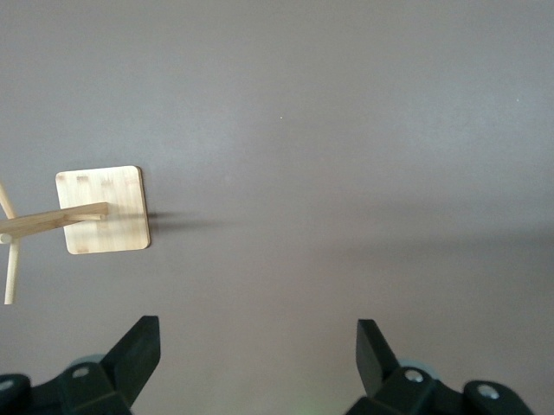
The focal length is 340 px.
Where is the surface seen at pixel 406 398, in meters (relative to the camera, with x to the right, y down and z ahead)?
(0.037, 0.055, 0.097)

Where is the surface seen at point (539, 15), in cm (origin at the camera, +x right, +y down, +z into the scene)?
(45.6, -34.5, 58.8)

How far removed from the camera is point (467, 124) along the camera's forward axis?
613mm

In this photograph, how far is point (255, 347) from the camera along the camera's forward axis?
67.5cm

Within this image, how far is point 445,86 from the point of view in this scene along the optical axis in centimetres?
60.5

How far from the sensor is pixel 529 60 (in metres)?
0.598

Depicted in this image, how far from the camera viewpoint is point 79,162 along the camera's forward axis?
63.3 centimetres

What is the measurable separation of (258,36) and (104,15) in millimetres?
280

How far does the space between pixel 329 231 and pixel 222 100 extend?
315 millimetres

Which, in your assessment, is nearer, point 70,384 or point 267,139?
point 70,384

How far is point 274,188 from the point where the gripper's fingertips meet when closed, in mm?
481

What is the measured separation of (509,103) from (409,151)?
0.199 metres

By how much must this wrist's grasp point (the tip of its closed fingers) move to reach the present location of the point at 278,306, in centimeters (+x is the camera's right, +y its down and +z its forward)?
(0.8, 12.6, 49.9)

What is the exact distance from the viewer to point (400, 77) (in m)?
0.605

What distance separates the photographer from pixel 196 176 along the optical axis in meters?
0.633

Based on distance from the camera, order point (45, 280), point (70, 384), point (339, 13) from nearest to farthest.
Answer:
point (70, 384)
point (339, 13)
point (45, 280)

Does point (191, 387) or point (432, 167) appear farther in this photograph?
point (191, 387)

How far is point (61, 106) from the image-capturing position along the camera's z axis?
62.0 centimetres

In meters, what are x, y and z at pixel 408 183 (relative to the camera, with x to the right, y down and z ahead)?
(0.241, -0.052, 0.629)

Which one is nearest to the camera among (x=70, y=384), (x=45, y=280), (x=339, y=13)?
(x=70, y=384)

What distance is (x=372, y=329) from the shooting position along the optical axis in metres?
0.138

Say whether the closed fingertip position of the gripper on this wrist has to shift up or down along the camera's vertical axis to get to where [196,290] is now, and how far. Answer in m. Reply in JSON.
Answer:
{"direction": "down", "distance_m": 0.094}

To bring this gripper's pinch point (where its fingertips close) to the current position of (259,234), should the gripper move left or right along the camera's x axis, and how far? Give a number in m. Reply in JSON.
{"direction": "left", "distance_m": 0.029}

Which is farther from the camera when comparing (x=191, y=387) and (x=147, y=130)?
(x=191, y=387)

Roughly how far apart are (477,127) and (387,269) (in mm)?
312

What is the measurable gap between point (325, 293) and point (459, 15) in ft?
1.844

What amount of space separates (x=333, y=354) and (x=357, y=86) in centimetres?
52.3
